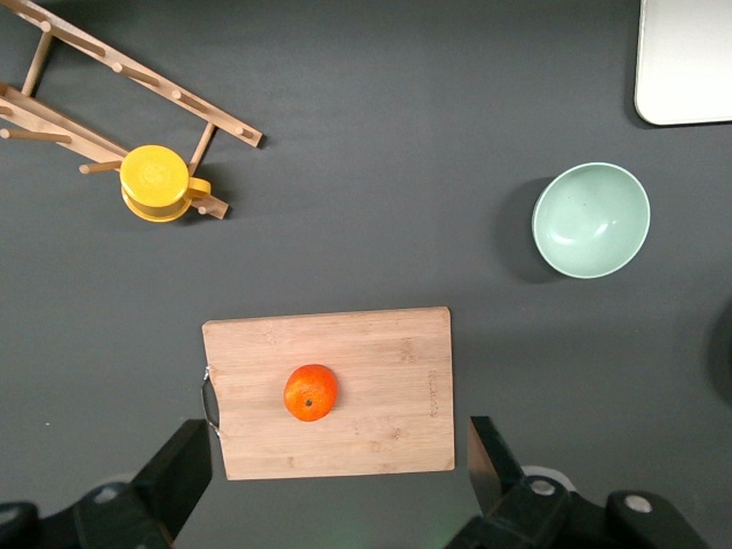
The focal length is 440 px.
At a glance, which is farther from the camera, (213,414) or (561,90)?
(213,414)

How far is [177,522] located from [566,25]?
611 millimetres

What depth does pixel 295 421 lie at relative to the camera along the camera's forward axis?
61.9cm

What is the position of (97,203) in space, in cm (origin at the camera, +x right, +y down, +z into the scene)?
(-35.5, -10.0, 57.4)

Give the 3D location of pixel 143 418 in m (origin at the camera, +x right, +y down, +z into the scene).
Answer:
(-0.326, 0.200, 0.636)

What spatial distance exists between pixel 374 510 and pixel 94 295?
505mm

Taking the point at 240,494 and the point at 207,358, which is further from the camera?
the point at 240,494

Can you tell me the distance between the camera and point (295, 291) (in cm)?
59.2

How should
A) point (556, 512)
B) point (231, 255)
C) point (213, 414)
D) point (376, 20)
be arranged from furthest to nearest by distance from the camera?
point (213, 414), point (231, 255), point (376, 20), point (556, 512)

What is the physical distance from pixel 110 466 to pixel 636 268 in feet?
2.605

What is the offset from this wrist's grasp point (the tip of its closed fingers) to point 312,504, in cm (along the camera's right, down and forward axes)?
(-7.4, 27.5, 49.5)

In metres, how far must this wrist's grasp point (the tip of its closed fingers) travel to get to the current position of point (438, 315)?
0.429

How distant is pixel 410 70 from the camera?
53.3 cm

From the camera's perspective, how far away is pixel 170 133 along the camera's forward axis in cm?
55.4

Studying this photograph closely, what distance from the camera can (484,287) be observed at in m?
0.585

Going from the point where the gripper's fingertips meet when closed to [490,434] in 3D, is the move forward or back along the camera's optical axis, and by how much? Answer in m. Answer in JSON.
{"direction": "back", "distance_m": 0.030}

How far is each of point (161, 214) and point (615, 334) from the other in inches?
23.35

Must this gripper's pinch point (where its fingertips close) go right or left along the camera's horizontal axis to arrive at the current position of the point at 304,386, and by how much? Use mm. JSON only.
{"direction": "left", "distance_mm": 70}

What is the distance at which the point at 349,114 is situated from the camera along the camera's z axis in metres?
0.545

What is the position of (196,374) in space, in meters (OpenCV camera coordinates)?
(-0.243, 0.134, 0.620)

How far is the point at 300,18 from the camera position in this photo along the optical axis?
0.524 metres

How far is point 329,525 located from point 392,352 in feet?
0.977

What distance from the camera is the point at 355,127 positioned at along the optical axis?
0.548m

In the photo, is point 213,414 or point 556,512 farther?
point 213,414

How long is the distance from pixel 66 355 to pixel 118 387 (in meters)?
0.083

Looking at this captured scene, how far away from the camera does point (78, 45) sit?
1.576 ft

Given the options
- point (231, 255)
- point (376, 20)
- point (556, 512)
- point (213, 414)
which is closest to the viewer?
point (556, 512)
